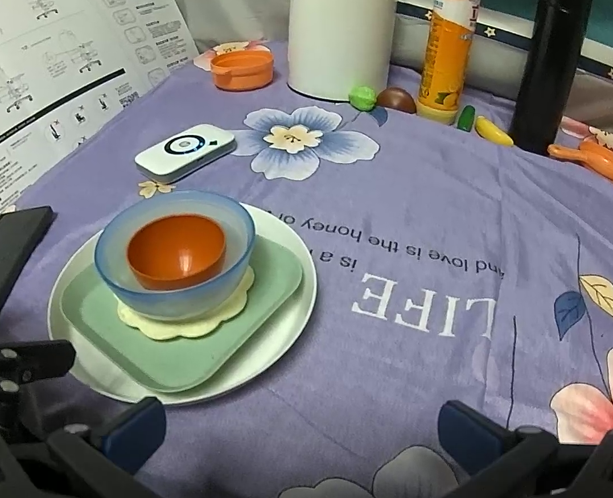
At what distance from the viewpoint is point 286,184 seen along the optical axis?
39.5cm

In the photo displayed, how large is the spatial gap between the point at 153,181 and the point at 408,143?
281 mm

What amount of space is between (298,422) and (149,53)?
0.659 meters

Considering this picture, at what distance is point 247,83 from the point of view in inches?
22.02

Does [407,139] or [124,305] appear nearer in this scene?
[124,305]

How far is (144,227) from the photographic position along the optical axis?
10.61 inches

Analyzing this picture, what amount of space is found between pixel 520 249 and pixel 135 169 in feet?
1.260

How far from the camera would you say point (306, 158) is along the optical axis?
0.433 meters

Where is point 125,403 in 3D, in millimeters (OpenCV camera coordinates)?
(-107, 88, 220)

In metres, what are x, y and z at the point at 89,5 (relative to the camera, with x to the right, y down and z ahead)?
(-0.344, -0.407, 0.538)

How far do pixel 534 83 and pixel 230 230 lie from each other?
0.421 m

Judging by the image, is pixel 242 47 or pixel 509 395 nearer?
pixel 509 395

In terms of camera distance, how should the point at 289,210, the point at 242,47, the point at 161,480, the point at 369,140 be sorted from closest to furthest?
the point at 161,480 → the point at 289,210 → the point at 369,140 → the point at 242,47

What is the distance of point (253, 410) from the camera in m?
0.226

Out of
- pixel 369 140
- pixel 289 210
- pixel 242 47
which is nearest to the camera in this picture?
pixel 289 210

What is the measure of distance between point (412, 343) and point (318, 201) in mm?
163

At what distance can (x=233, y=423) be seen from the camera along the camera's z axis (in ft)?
0.719

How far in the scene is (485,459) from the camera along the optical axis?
9.0 centimetres

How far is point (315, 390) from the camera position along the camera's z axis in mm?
239

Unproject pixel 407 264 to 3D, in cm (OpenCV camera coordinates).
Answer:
(7.8, 1.1, 32.1)

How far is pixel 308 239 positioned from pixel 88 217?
0.685 feet

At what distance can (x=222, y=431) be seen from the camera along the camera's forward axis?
0.215 meters

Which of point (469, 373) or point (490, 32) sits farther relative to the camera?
point (490, 32)
